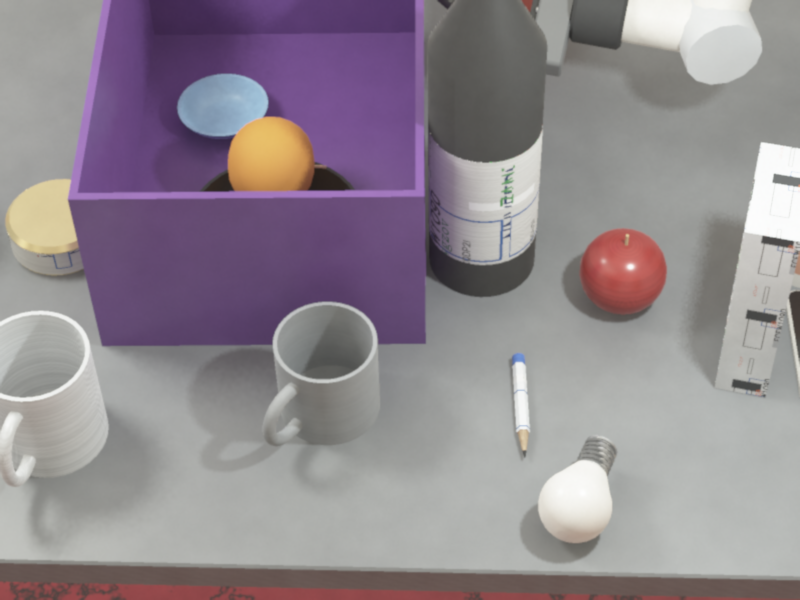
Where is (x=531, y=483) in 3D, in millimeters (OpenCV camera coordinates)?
(99, 137, 1310)

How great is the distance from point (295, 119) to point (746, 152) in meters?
0.400

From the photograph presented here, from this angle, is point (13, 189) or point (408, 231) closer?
point (408, 231)

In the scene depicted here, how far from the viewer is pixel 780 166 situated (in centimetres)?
126.8

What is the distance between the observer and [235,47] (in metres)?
1.631

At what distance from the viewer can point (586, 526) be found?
1.242m

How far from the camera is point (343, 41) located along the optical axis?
1634 millimetres

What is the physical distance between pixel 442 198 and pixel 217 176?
224mm

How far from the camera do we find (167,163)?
60.36 inches

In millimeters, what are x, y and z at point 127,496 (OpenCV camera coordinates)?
(-204, 147, 1309)

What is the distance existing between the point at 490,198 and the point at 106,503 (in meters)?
0.371

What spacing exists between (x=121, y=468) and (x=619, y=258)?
0.418 m

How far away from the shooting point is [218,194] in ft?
4.184

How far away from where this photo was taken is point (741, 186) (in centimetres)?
150.7

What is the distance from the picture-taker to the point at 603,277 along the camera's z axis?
1.375 meters

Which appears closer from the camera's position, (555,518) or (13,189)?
(555,518)
